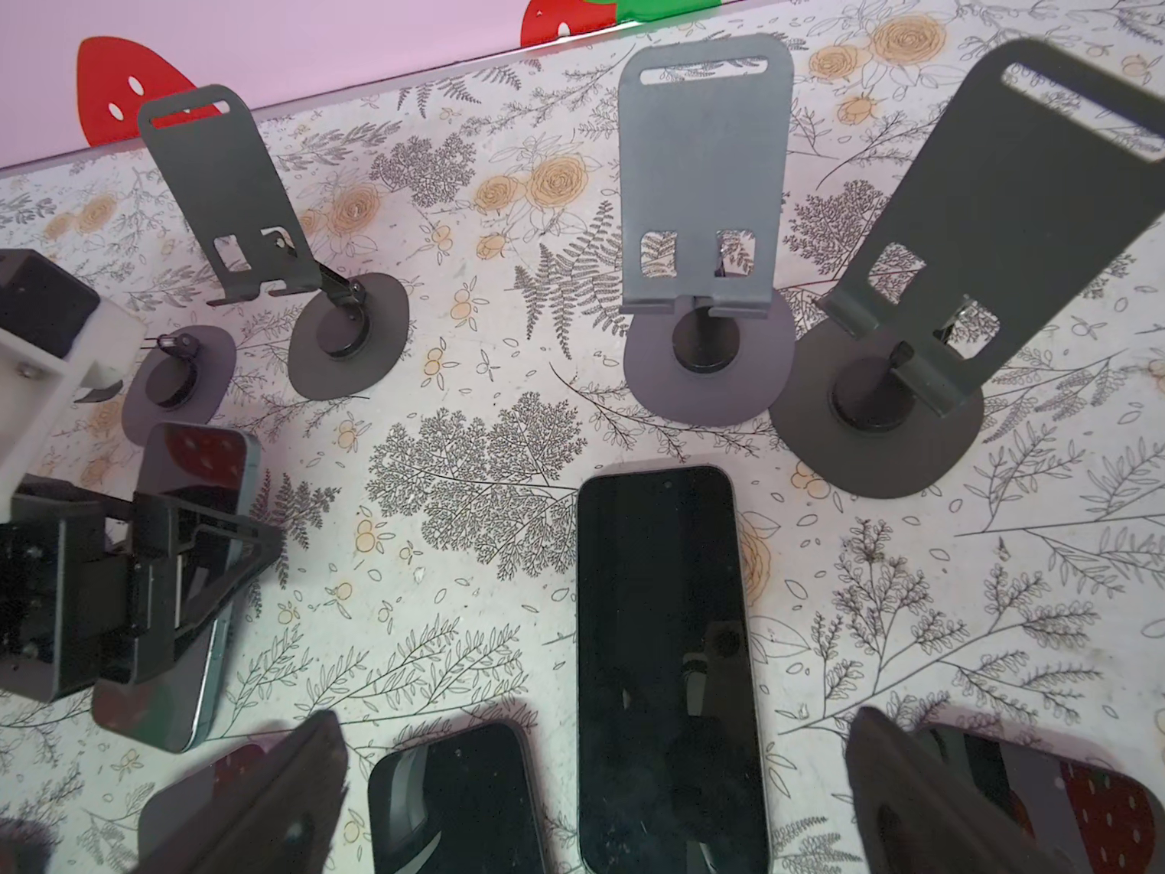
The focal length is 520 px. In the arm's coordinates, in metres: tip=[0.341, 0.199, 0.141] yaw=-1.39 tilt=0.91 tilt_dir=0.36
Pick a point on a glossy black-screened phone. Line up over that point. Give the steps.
Glossy black-screened phone: at (673, 805)
Where the gripper would land: (663, 715)
Gap right in the image ≈ 0.002 m
Gap up in the image ≈ -0.029 m
Image right, in the arm's axes = (cos(yaw), sin(yaw)) = (cos(-1.39), sin(-1.39)) = (0.180, -0.984)
Image up, in the arm's axes = (-sin(yaw), cos(yaw)) = (0.984, 0.180)
Move = gap right · image right + gap up · image up = 0.002 · (0.180, -0.984) + (-0.029) · (0.984, 0.180) = (-0.028, -0.007) m
Target = tip + move = (0.341, 0.199) + (-0.028, -0.007) = (0.313, 0.192) m
Distance to move = √((-0.028)² + (-0.007)²) = 0.029 m
Lined up to begin with (within 0.02 m)? 0.029 ≥ 0.02, so no
